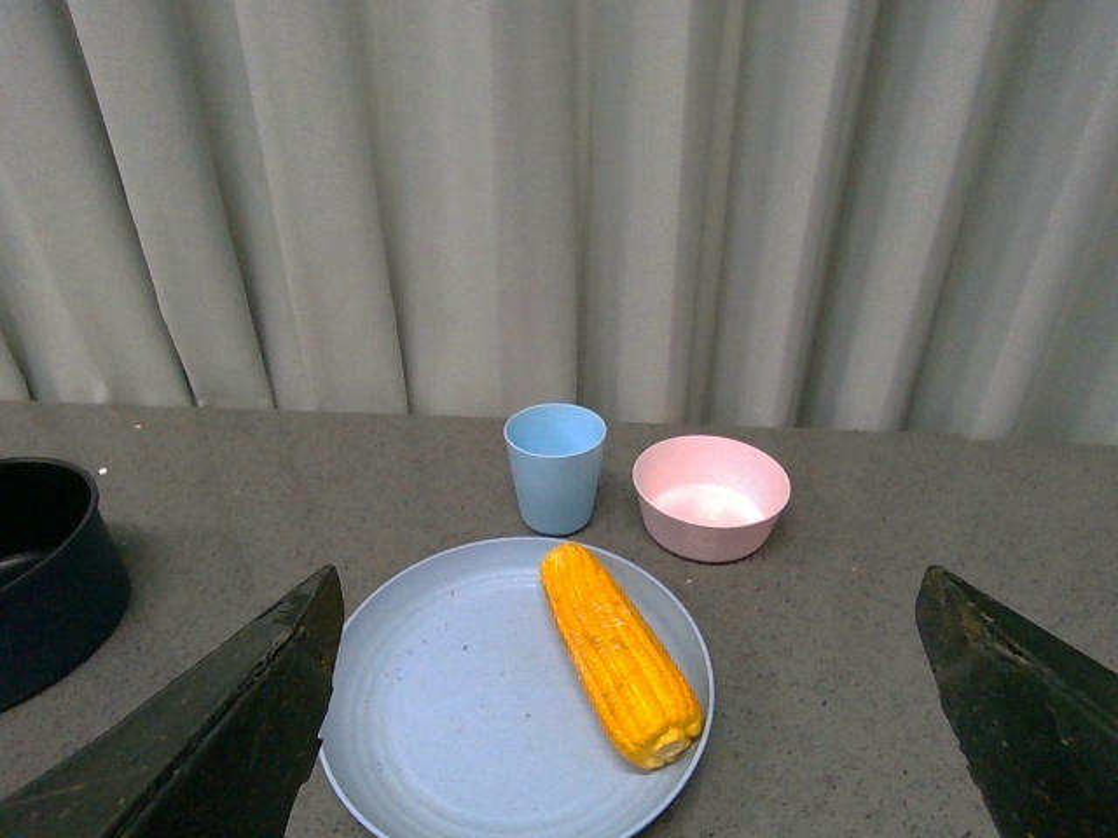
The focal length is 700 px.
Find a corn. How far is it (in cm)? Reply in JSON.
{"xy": [647, 706], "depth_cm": 35.7}
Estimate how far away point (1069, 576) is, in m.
0.51
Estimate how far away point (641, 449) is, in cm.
66.3
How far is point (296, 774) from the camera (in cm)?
8.6
